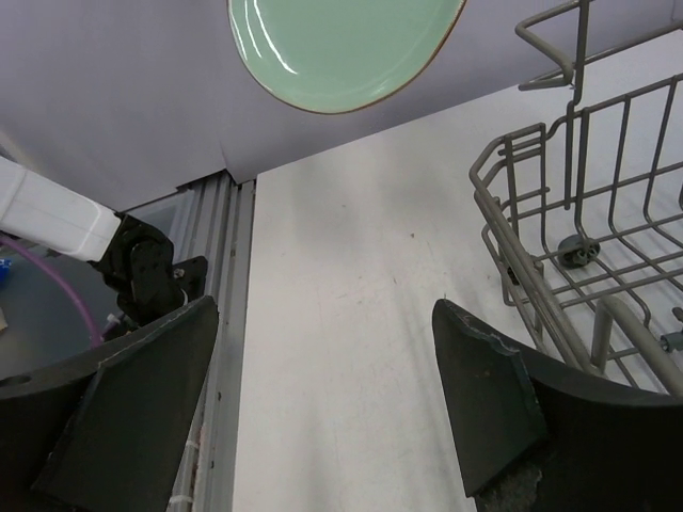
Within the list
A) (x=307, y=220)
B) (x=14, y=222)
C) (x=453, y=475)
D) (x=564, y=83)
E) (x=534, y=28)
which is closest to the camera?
(x=564, y=83)

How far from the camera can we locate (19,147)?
2.154 ft

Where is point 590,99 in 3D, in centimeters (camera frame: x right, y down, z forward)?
(33.2, -21.7, 55.2)

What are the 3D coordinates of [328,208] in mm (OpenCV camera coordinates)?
(-19, -73, 574)

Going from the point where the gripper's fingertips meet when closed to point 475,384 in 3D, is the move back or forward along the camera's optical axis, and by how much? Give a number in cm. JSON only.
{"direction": "back", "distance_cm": 4.3}

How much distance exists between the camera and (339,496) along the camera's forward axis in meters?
0.320

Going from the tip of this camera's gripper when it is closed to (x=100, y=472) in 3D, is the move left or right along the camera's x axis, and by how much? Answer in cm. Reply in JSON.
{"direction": "left", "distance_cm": 3.9}

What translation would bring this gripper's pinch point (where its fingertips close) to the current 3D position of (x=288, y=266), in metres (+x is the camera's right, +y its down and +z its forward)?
(-0.060, -0.012, 0.370)

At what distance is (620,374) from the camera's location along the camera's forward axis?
0.307 m

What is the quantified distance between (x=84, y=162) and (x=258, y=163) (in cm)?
28.4

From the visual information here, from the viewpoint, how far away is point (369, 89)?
302 mm

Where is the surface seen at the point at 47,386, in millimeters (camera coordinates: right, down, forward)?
(-49, 21, 68)

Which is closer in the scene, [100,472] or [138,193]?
[100,472]

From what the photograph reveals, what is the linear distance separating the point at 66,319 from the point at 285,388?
393 millimetres

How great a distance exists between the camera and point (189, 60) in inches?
23.52

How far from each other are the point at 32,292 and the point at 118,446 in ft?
2.454

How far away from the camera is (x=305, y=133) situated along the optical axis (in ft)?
2.281

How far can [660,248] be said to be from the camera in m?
0.374

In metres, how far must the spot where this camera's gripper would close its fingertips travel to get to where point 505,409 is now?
0.076

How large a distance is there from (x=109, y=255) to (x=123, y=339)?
361mm

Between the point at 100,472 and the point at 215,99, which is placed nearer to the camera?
the point at 100,472

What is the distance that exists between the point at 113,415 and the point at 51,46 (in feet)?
2.232

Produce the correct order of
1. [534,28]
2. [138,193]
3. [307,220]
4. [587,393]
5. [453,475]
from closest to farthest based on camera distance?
1. [587,393]
2. [453,475]
3. [307,220]
4. [534,28]
5. [138,193]

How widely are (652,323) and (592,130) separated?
293 mm

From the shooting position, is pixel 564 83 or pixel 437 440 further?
pixel 437 440

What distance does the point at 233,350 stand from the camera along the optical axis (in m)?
0.460

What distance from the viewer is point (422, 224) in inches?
19.45
